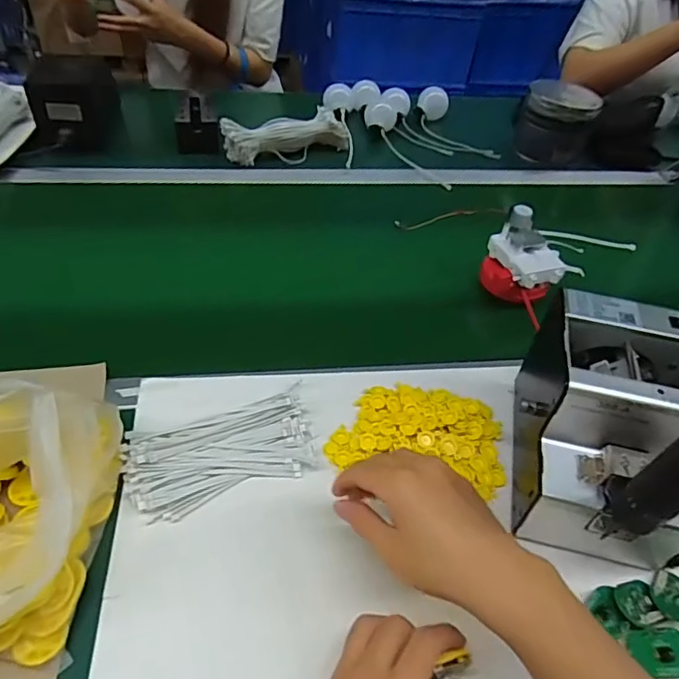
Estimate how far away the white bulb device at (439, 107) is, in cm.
100.9
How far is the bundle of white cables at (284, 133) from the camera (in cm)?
92.3
